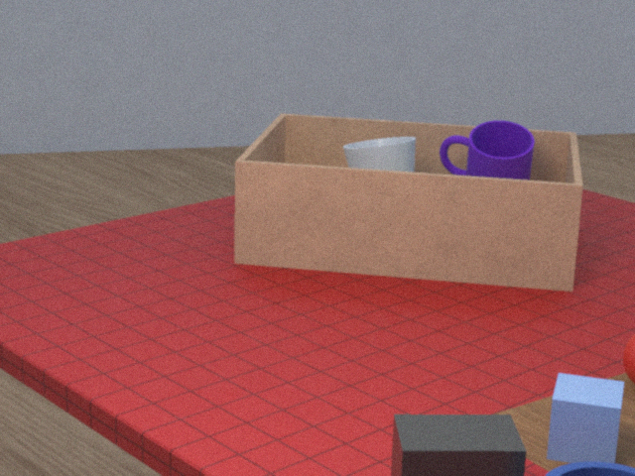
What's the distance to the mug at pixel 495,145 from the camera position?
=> approx. 151 cm
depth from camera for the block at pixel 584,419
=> approx. 97 cm
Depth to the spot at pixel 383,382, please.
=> approx. 112 cm
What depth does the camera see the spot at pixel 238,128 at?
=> approx. 448 cm
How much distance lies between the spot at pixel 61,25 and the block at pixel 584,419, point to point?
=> approx. 353 cm
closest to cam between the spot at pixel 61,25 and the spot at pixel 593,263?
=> the spot at pixel 593,263
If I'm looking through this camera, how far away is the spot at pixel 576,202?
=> approx. 133 cm
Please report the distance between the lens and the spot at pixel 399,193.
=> approx. 136 cm
